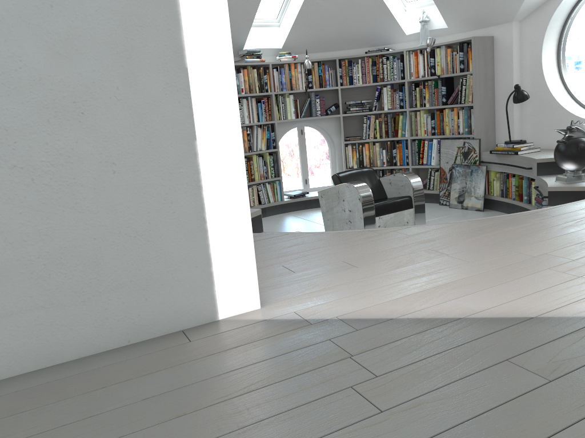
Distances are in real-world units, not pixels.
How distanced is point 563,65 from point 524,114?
56.7ft

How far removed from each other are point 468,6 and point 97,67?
5.46m

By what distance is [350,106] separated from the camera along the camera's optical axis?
7.06 m

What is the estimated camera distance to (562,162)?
455 centimetres

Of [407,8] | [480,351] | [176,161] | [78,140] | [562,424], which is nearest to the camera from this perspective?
[562,424]

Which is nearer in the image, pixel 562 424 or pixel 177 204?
pixel 562 424

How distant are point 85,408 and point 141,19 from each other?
112 cm

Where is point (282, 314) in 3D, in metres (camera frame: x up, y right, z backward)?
(-0.39, -0.04, -1.78)

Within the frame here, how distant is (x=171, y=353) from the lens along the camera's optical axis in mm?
1560

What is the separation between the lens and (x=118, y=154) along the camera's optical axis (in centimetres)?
156

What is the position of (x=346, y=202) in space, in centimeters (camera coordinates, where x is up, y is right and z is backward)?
(1, 53, -495)

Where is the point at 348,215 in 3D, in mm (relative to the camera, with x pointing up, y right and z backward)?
(-112, 551, -4956)

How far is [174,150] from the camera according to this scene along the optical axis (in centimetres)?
164

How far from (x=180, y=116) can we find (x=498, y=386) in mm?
1198

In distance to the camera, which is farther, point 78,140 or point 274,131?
point 274,131

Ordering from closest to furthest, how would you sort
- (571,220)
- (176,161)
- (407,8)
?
1. (176,161)
2. (571,220)
3. (407,8)

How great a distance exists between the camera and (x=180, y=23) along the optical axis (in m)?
1.60

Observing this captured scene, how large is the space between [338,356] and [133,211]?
2.53 ft

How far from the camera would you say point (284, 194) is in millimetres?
7287

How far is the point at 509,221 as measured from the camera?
276cm

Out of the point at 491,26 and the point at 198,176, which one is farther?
the point at 491,26

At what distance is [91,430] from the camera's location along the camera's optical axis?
1.20 m

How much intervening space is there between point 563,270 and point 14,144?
76.8 inches
